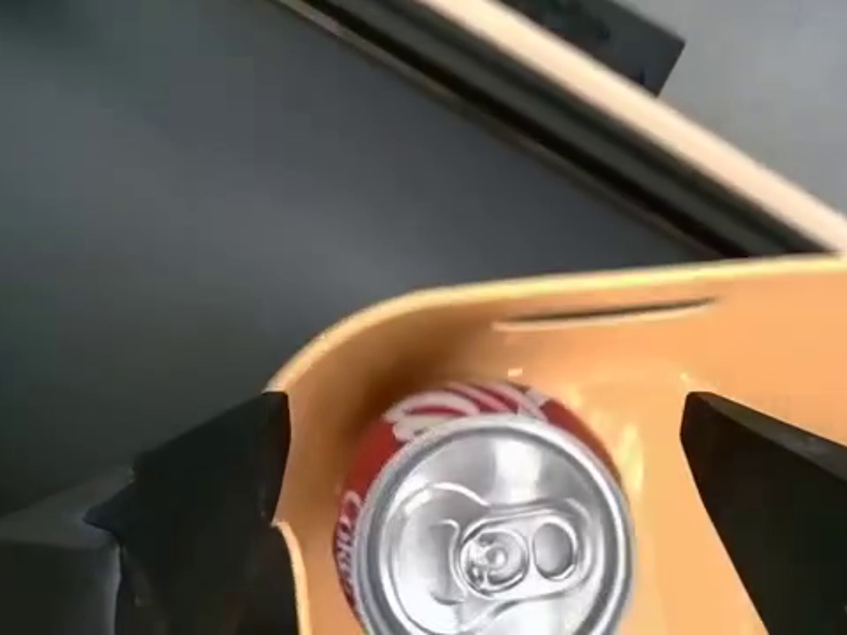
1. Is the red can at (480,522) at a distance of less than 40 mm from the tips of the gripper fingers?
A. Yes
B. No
A
